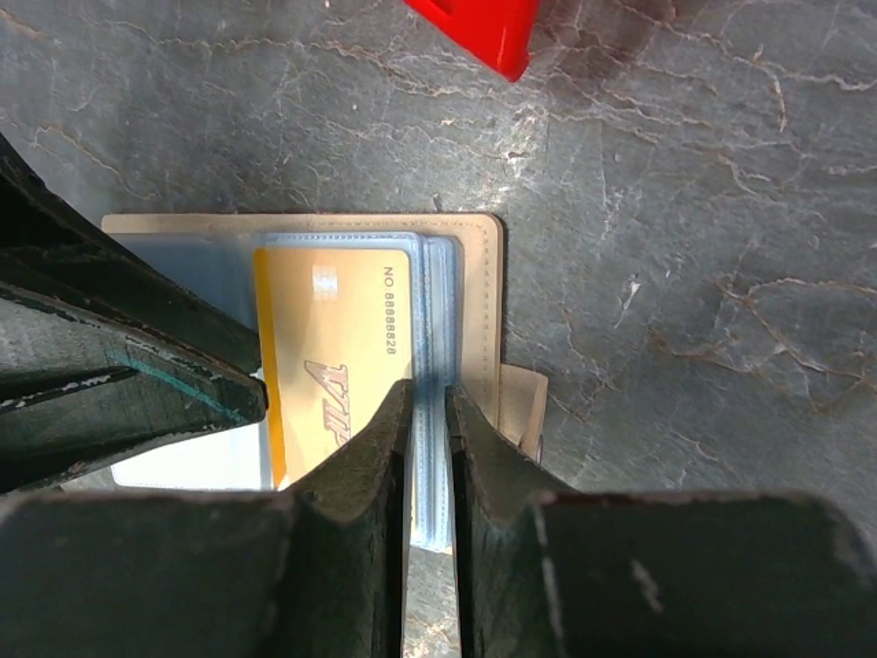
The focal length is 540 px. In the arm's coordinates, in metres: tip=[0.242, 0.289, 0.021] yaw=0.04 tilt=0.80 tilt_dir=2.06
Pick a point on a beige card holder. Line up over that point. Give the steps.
Beige card holder: at (510, 394)
Going straight down, the gripper lands at: (444, 384)
Offset right in the picture ~ 0.021 m
Offset up in the picture ~ 0.000 m
Picture right, in the arm's axes = (cos(yaw), sin(yaw)) = (cos(0.04), sin(0.04)) = (0.999, 0.040)
Picture up, in the arm's axes = (-sin(yaw), cos(yaw)) = (-0.040, 0.999)
Move = offset right * picture right + offset up * picture up = 0.021 * (0.999, 0.040) + 0.000 * (-0.040, 0.999) = (0.021, 0.001) m
Target = tip + move = (0.242, 0.289) + (0.021, 0.001) = (0.263, 0.290) m
Distance to move = sqrt(0.021**2 + 0.001**2) = 0.021 m
Lined up already (within 0.02 m)? 0.021 >= 0.02, so no
